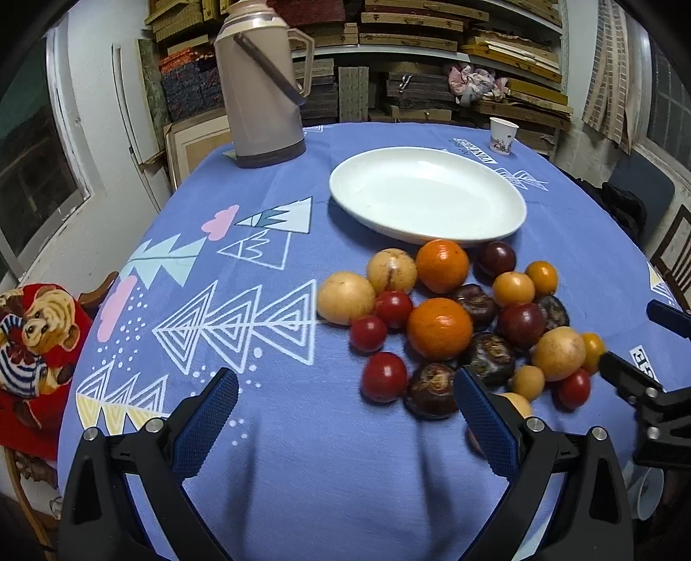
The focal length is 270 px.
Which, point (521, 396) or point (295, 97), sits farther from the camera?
point (295, 97)

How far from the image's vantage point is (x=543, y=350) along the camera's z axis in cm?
14.9

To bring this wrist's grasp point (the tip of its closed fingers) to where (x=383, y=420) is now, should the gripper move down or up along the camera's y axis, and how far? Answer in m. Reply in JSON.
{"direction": "down", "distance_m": 0.048}

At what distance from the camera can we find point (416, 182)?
362 mm

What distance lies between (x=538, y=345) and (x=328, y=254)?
0.213 m

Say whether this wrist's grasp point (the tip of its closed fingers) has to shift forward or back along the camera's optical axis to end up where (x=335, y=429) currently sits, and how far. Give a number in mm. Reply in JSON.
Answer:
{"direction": "forward", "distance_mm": 27}

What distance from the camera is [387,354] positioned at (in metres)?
0.169

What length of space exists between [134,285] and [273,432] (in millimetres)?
253

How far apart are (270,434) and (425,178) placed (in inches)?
15.38

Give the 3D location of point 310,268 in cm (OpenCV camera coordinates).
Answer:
(-3.6, -2.5, 26.1)

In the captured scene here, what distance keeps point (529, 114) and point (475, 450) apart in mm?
1735

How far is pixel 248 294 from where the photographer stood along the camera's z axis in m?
0.242

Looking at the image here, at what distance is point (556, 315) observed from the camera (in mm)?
177

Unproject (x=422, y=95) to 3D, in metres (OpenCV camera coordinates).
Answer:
(0.410, -1.084, 1.108)

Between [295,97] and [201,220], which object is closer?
[201,220]

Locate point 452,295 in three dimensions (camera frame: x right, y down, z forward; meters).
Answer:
(0.086, 0.002, 0.205)

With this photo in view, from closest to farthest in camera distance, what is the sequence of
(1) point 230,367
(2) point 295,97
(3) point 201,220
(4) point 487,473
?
(4) point 487,473, (1) point 230,367, (3) point 201,220, (2) point 295,97

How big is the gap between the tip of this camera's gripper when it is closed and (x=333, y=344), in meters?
0.072

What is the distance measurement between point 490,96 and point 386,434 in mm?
1626

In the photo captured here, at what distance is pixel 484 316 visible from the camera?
186mm

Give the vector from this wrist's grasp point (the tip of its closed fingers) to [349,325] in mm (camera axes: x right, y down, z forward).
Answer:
(2, -11, 74)

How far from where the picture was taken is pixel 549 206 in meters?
0.335

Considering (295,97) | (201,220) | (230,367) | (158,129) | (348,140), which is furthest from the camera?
(158,129)

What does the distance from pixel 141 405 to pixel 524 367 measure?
30.1 centimetres

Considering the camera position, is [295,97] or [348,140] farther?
[348,140]

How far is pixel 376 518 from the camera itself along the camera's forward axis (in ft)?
0.377

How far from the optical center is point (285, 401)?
172 mm
